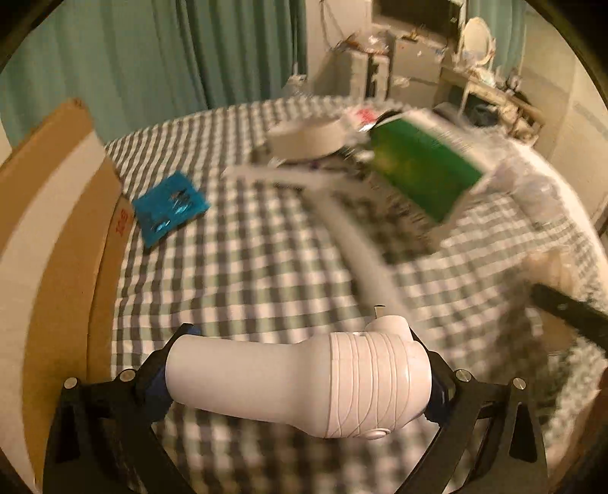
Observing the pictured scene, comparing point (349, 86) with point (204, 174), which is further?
point (349, 86)

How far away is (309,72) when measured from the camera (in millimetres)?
1358

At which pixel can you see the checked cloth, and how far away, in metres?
(243, 274), 0.159 metres

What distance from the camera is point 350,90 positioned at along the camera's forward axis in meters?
1.184

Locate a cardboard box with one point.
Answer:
(49, 236)

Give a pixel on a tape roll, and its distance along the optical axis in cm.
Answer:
(304, 139), 21.4 cm

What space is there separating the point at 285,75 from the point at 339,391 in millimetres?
2009

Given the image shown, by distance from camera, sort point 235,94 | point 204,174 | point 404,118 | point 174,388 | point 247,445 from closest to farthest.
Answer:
point 174,388 → point 247,445 → point 404,118 → point 204,174 → point 235,94

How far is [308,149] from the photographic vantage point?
221 millimetres

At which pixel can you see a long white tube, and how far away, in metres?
(361,258), 0.164 metres

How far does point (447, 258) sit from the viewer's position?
0.533ft

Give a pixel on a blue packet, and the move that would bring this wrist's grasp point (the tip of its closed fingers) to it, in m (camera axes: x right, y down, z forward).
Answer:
[169,205], offset (-0.118, -0.086, 0.064)

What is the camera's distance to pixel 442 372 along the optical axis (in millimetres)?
68

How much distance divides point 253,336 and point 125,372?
8.0cm

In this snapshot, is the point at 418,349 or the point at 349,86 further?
the point at 349,86

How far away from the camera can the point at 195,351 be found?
8.2 centimetres

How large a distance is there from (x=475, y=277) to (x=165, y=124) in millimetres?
458

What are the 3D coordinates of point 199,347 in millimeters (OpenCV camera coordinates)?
(-38, 35, 84)

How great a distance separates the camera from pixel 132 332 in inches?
5.22

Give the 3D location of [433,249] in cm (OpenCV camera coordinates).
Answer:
(11.4, -0.9, 16.8)

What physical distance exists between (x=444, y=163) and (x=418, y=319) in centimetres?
11.2

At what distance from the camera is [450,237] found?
0.173 metres
